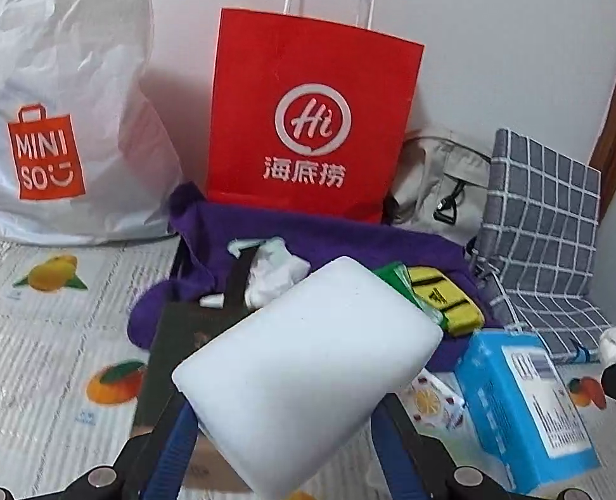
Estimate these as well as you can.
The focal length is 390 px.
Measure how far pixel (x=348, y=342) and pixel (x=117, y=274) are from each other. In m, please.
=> Approx. 0.333 m
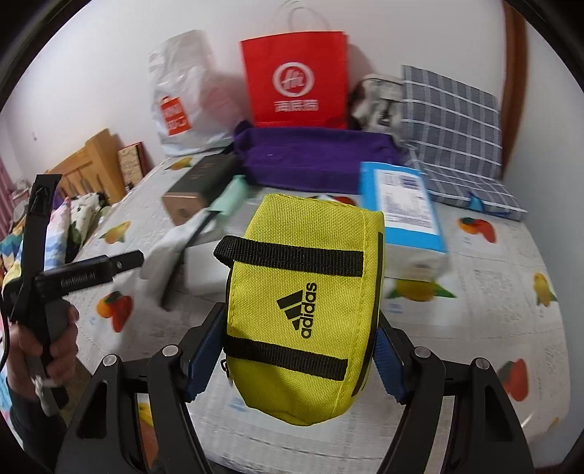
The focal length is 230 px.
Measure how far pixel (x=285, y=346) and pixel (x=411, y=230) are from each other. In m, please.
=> Approx. 0.172 m
